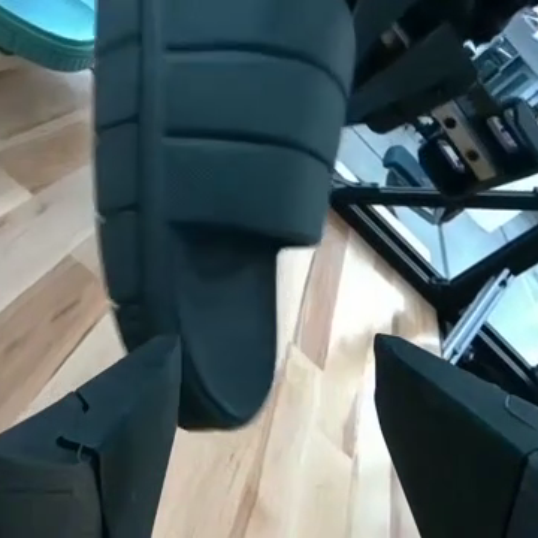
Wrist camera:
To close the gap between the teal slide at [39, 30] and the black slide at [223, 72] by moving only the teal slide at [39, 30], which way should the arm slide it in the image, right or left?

right

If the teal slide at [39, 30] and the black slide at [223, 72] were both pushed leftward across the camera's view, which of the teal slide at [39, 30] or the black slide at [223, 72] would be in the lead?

the teal slide

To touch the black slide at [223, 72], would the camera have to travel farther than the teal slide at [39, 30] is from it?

no

